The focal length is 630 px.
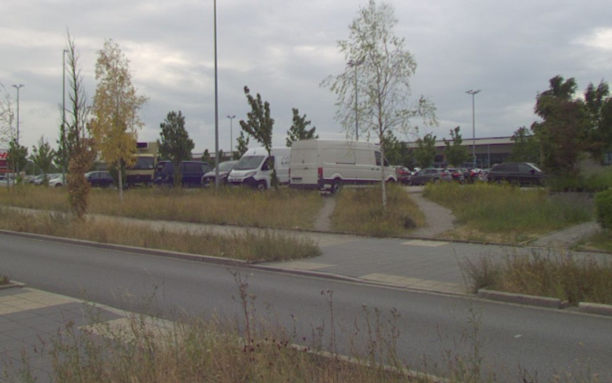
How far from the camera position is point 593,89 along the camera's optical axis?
3842cm

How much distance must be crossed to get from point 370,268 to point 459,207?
1376 centimetres

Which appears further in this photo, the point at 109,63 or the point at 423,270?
the point at 109,63

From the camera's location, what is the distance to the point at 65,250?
1329cm

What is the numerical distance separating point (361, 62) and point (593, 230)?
26.4 ft

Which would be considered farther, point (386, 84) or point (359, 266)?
point (386, 84)

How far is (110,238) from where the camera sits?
14127mm

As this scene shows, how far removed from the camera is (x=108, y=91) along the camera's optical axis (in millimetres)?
27040

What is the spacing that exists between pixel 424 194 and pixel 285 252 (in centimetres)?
2272

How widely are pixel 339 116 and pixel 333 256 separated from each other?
28.3 feet

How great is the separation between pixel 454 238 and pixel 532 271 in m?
6.21

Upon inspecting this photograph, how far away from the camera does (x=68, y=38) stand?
1668 centimetres

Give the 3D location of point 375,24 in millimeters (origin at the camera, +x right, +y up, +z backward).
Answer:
(2073, 4862, -19157)

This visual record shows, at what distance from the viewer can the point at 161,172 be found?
125 feet

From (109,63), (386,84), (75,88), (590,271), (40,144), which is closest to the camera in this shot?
(590,271)

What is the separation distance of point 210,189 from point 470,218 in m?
16.9

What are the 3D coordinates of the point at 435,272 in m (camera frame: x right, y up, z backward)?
(2.09, -1.28, -10.78)

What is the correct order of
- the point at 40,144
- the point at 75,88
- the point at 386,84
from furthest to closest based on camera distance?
1. the point at 40,144
2. the point at 386,84
3. the point at 75,88

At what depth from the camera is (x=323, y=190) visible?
28736 millimetres

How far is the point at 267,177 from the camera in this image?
3290 centimetres

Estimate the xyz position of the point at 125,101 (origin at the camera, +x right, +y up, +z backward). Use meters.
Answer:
(-8.02, 3.86, -27.34)

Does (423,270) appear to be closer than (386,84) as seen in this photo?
Yes

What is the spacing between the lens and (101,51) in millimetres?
27176
